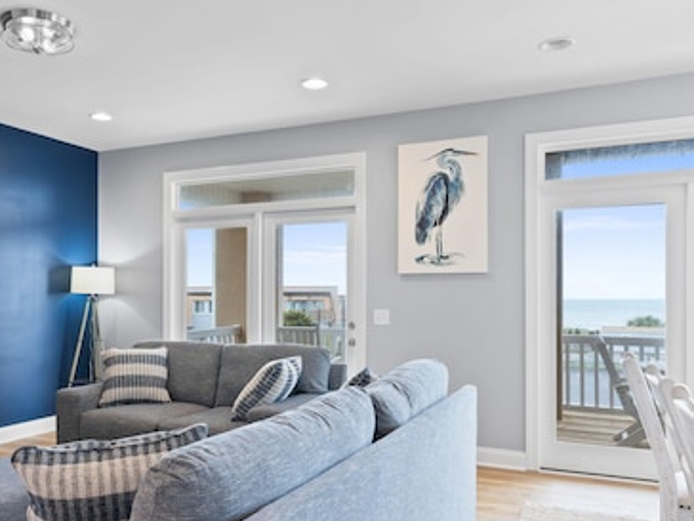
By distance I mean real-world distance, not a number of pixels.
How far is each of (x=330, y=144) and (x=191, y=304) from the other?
1.85m

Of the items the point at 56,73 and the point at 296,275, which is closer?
the point at 56,73

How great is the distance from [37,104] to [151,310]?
202 cm

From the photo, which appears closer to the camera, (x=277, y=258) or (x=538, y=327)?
(x=538, y=327)

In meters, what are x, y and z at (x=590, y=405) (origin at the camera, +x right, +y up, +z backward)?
(1.56, -0.96, -4.38)

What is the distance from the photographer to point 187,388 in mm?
4256

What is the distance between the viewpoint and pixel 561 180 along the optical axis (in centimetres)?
446

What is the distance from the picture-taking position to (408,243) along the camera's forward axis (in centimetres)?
474

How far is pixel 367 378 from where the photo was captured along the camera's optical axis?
9.77 ft

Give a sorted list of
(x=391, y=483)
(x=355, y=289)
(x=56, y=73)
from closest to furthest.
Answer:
(x=391, y=483) → (x=56, y=73) → (x=355, y=289)

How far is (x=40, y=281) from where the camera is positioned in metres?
5.22

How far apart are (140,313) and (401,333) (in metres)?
2.43

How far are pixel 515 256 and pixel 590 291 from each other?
0.51 m

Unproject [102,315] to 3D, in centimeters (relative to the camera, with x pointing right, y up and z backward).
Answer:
(-229, -51, -577)

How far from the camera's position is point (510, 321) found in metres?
4.48

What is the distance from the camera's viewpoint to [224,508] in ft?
4.11

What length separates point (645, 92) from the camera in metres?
4.27

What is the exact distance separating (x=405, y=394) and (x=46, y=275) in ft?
13.3

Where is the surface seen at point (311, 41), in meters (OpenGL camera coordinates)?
(-0.20, 1.15, -3.48)

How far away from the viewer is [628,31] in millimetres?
3513

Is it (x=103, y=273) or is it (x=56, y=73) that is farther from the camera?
(x=103, y=273)

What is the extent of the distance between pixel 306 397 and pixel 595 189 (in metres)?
2.28

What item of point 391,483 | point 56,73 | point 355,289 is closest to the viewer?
point 391,483
